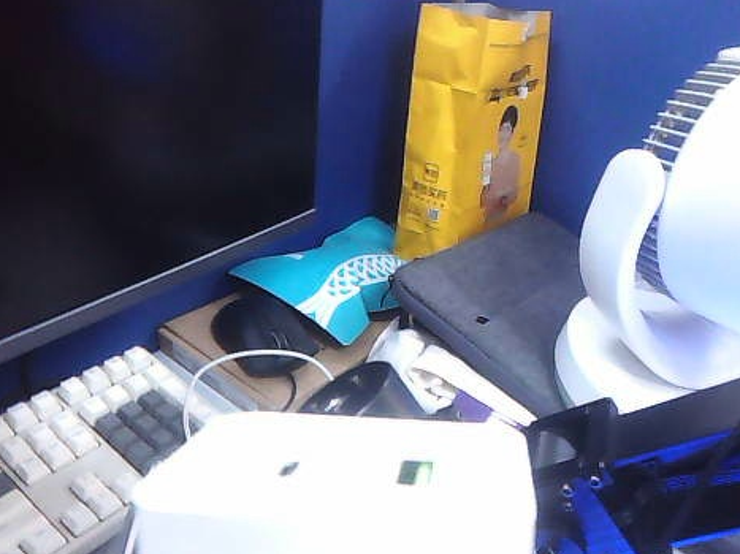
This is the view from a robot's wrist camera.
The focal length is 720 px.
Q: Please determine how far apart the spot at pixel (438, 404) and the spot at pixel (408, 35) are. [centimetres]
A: 43.8
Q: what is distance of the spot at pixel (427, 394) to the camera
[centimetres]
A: 61.3
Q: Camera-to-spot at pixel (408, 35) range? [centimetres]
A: 82.1
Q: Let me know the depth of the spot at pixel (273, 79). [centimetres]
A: 52.5
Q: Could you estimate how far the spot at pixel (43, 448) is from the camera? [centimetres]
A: 54.4
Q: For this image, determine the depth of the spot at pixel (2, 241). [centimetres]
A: 41.3
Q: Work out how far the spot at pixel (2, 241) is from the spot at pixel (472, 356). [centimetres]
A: 38.0
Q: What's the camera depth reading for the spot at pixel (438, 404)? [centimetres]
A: 60.2
